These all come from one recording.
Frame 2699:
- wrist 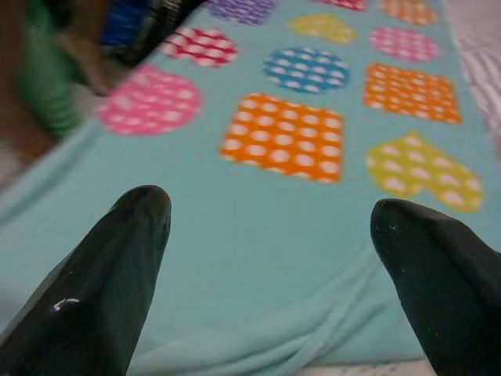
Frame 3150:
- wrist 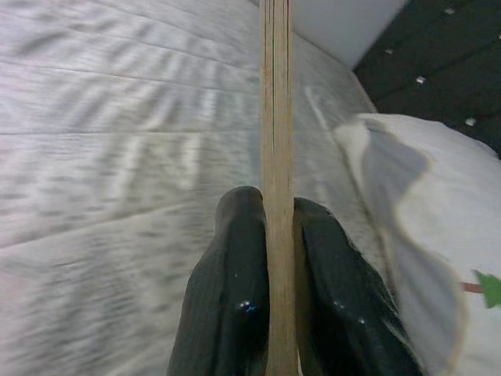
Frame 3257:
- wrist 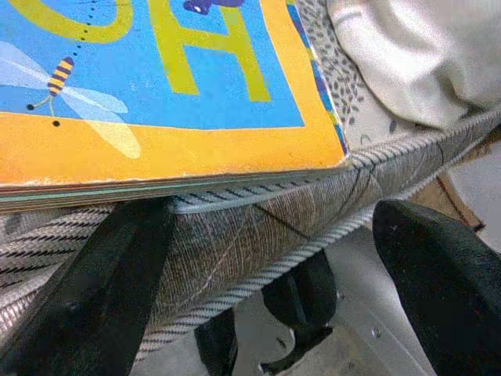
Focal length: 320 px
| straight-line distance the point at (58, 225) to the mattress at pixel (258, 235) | 0.07 metres. |
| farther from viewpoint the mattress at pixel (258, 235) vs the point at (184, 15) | The mattress at pixel (258, 235). |
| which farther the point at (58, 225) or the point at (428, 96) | The point at (428, 96). |
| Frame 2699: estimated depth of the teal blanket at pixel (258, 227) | 0.29 metres. |
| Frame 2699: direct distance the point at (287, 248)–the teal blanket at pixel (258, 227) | 0.03 metres. |
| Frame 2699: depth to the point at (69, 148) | 0.33 metres. |
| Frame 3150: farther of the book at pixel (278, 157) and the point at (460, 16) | The point at (460, 16). |
